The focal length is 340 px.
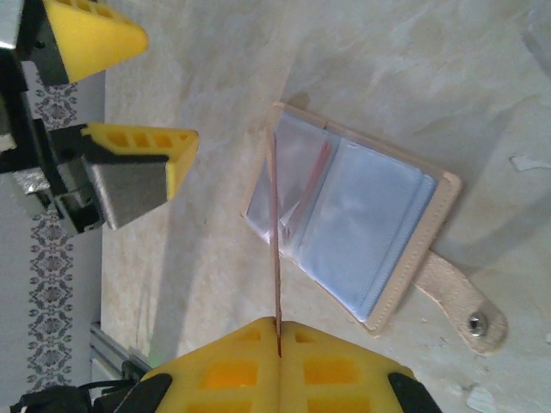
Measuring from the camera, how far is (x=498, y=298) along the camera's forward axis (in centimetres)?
15.8

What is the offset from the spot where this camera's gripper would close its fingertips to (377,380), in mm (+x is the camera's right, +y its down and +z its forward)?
(18, -4, -32)

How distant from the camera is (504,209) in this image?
0.158m

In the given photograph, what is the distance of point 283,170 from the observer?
0.272 metres

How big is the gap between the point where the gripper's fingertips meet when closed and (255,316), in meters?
0.209

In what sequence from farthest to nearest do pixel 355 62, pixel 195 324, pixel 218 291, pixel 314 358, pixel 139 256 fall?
pixel 139 256
pixel 195 324
pixel 218 291
pixel 355 62
pixel 314 358

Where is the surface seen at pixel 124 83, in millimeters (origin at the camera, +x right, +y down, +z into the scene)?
(-257, -216, 571)

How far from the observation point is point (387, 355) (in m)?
0.200

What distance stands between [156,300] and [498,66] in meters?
0.435

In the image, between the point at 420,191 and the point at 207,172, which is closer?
the point at 420,191

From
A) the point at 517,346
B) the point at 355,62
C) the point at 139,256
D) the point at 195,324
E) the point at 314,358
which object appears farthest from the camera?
the point at 139,256

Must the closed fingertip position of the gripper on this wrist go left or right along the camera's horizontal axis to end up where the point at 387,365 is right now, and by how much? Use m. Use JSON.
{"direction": "right", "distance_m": 0.021}

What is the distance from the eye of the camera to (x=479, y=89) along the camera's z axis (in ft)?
0.548

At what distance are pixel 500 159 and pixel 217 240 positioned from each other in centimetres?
25.2

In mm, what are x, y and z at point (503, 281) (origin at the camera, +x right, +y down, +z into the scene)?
(107, 34, 157)

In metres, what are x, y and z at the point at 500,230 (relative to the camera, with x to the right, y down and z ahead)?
(0.106, 0.009, 0.159)

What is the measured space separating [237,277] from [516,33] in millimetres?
260

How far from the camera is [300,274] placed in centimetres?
25.4

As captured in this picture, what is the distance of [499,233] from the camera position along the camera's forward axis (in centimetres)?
15.9

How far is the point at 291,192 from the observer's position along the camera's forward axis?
26.2cm

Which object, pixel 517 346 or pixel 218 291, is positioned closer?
pixel 517 346

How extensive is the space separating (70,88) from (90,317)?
0.470 metres

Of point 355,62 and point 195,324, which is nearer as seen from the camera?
point 355,62

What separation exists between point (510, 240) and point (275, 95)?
0.199 m

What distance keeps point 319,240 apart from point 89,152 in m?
0.149

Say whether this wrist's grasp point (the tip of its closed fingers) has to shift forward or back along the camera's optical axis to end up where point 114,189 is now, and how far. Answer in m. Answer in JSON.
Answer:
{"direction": "forward", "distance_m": 0.070}

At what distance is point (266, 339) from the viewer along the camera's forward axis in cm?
7.8
